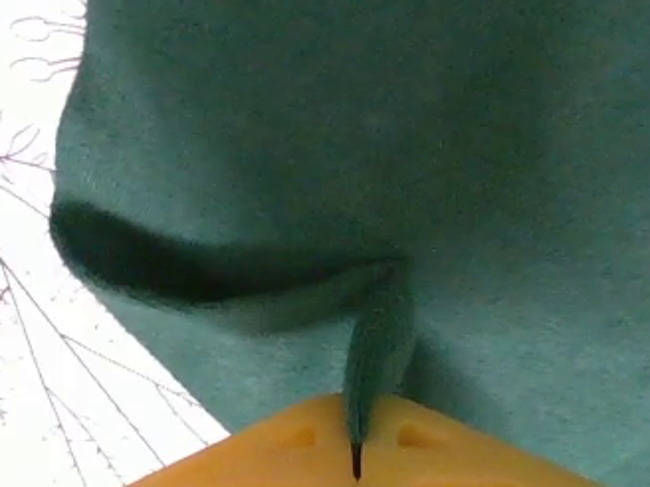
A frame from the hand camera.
estimated 3D distance, the green cloth at (x=375, y=351) to the point at (x=98, y=42) (millimetres): 50
the green cloth at (x=375, y=351) z distance from camera (millimetres): 97
distance from the point at (x=189, y=202) to the point at (x=0, y=406) (millimetres): 61
closer to viewer the point at (x=0, y=406) vs the point at (x=324, y=418): point at (x=324, y=418)
depth reading for the point at (x=104, y=387) (millimetres): 129
